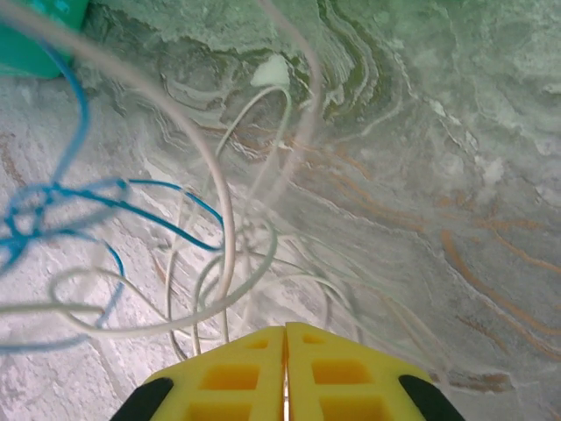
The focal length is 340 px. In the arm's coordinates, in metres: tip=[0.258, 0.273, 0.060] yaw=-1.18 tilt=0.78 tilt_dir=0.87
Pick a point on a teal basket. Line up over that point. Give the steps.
Teal basket: at (22, 57)
Where the gripper would land: (332, 325)
Gap right in the image ≈ -0.171 m
Gap up in the image ≈ 0.152 m
Image right, in the arm's axes = (cos(yaw), sin(yaw)) = (cos(-1.18), sin(-1.18)) = (0.381, -0.925)
Image up, in the arm's axes = (-sin(yaw), cos(yaw)) = (0.925, 0.381)
Move = gap right × image right + gap up × image up = -0.171 × (0.381, -0.925) + 0.152 × (0.925, 0.381) = (0.075, 0.216) m
Target = tip + move = (0.258, 0.273) + (0.075, 0.216) = (0.333, 0.489) m
Distance to move = √(0.075² + 0.216²) = 0.229 m
Lined up before the move (within 0.02 m)? 0.229 ≥ 0.02, so no
